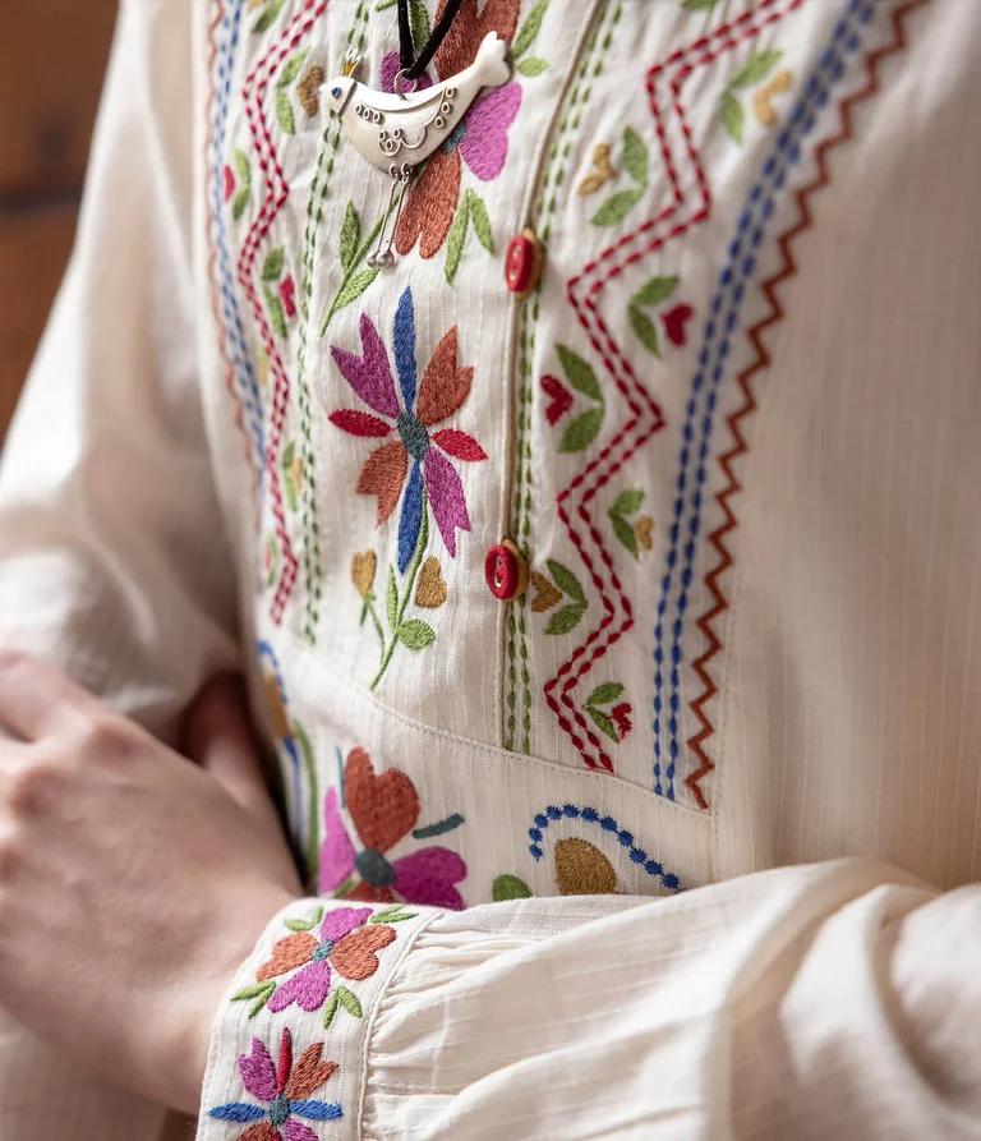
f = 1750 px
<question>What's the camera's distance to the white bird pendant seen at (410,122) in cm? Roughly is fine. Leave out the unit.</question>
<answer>39</answer>
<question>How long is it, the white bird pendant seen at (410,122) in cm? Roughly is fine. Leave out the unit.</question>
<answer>6</answer>
